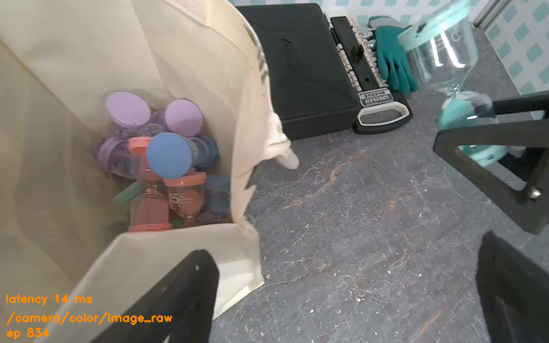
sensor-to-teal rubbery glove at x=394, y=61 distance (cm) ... 49.4
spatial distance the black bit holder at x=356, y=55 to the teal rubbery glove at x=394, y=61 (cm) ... 8.0
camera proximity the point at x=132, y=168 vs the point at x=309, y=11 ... point at x=132, y=168
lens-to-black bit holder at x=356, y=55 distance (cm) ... 49.9
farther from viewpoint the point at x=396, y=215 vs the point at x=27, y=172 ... point at x=396, y=215
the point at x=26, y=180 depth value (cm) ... 24.9
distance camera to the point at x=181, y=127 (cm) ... 30.4
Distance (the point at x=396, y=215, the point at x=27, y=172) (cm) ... 49.4
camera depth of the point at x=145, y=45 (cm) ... 27.0
